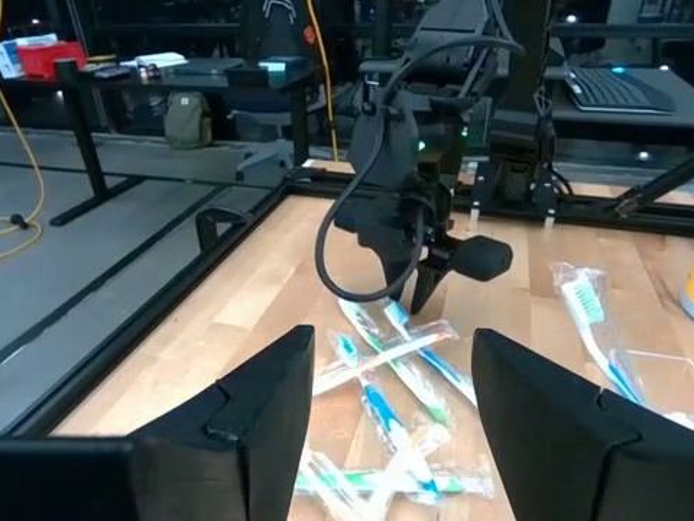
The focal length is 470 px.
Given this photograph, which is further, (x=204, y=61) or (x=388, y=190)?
(x=204, y=61)

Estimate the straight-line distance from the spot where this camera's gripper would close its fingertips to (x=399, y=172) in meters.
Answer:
0.276

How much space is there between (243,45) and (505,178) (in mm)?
2970

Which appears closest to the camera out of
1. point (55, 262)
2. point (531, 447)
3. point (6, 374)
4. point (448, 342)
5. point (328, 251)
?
point (531, 447)

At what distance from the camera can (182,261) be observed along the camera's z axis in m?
2.295

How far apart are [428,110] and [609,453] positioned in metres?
0.343

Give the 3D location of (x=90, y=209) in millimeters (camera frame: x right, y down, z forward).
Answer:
(-1572, -315, 2856)

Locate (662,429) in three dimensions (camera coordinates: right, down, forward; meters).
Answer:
(0.042, 0.023, 0.062)

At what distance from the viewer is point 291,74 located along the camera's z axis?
2.151m

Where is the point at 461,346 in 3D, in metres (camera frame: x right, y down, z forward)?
(0.115, 0.086, 0.469)

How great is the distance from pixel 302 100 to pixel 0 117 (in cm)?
386.0

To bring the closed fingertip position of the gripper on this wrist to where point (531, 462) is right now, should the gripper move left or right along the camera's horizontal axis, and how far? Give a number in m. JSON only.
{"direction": "right", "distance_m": 0.020}

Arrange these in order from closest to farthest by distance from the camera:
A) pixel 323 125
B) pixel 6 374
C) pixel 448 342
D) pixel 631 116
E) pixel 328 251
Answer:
pixel 448 342 < pixel 328 251 < pixel 631 116 < pixel 6 374 < pixel 323 125

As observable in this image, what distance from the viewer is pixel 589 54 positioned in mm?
3170

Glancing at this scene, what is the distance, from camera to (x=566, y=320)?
50.1cm

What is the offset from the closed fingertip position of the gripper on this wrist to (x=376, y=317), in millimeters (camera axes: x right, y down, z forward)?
(22, 42, 402)

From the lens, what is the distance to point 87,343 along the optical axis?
1.784 m

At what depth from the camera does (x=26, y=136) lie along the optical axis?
166.00 inches

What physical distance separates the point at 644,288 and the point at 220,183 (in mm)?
2936

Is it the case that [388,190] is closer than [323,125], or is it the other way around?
[388,190]

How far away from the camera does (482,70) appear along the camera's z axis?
39.0 centimetres

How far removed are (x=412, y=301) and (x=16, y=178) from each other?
3.801m

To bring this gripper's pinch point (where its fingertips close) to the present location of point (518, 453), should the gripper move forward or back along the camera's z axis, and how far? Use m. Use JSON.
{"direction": "back", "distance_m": 0.027}

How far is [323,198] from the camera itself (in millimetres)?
795

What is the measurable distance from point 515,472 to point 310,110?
8.587ft

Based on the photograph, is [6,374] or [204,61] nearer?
[6,374]

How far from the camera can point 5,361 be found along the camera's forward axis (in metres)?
1.707
